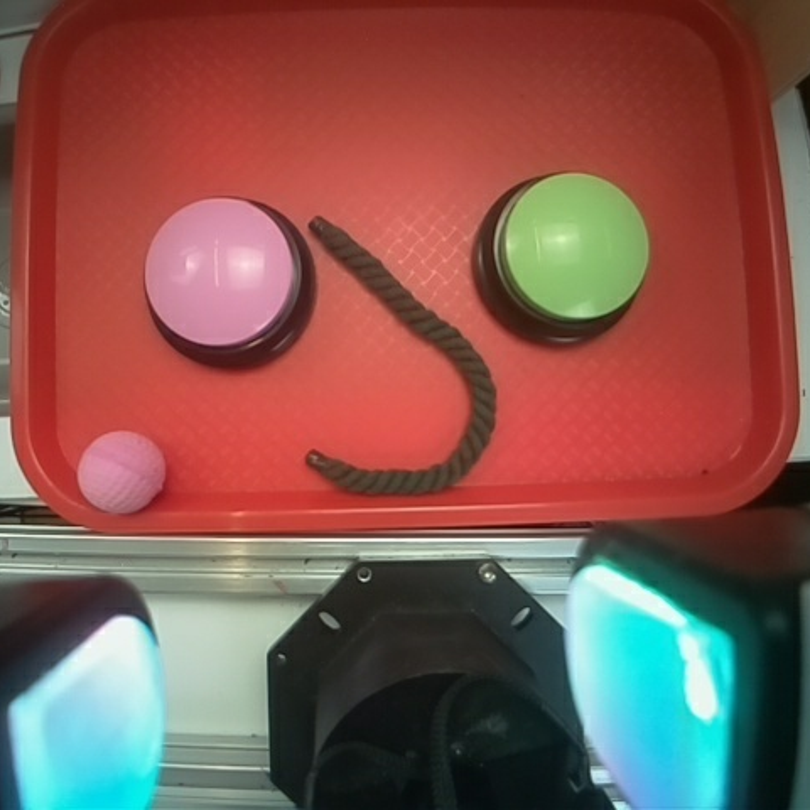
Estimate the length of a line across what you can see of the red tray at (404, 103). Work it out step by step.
Physical span ≈ 42.0 cm
Opposite edges: (14, 266), (788, 266)
Span in the image = 788 − 14 = 774 px
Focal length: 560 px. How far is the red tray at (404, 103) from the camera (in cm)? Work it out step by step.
Depth = focal length × physical span / span in the image = 560 × 42.0 / 774 = 30.4 cm
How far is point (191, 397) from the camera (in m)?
0.29
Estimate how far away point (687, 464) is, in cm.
29.6
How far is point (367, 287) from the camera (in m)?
0.30
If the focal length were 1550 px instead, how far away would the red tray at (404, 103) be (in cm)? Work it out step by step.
Depth = focal length × physical span / span in the image = 1550 × 42.0 / 774 = 84.1 cm
